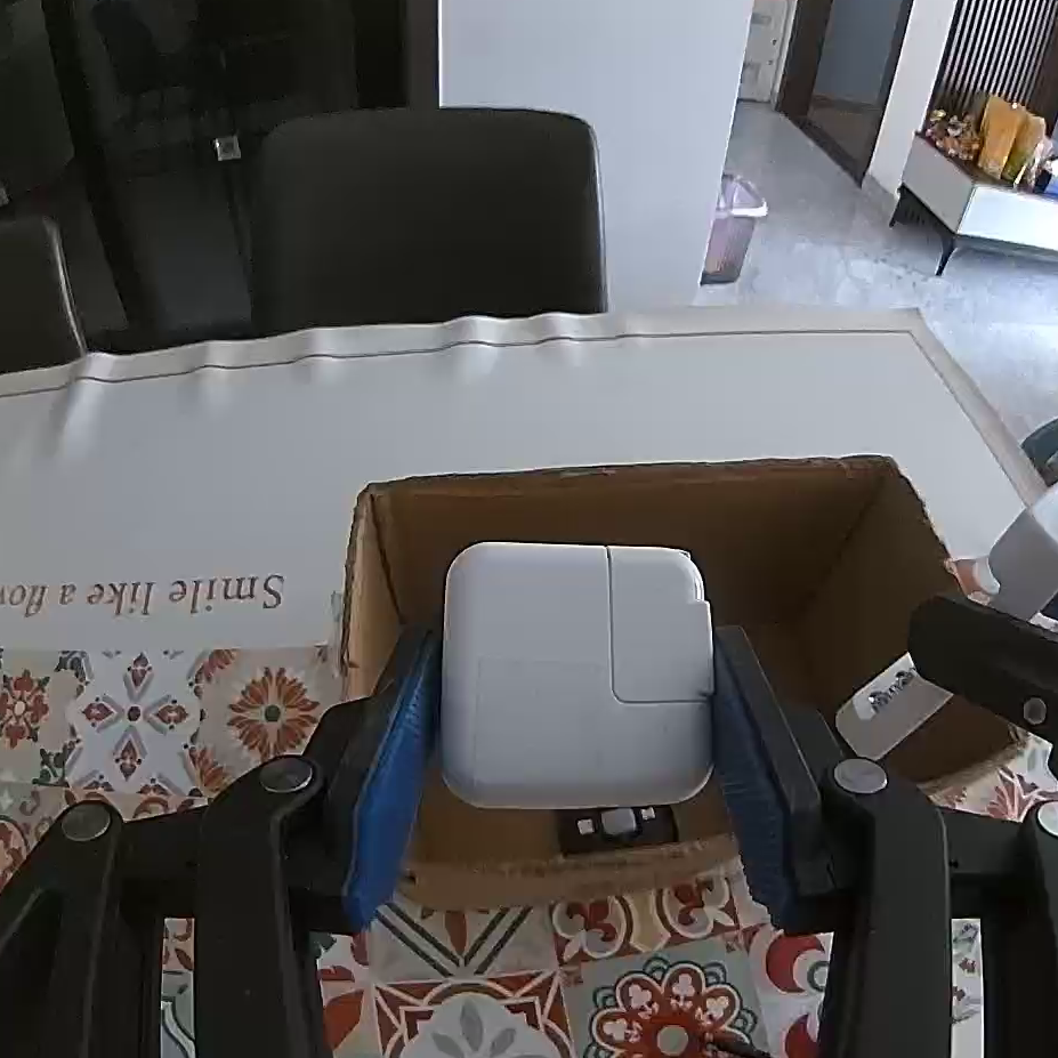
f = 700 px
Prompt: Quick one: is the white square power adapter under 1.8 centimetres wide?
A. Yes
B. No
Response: B

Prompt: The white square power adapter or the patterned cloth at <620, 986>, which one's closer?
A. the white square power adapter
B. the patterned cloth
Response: A

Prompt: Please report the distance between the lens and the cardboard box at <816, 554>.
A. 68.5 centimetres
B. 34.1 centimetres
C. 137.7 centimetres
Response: B

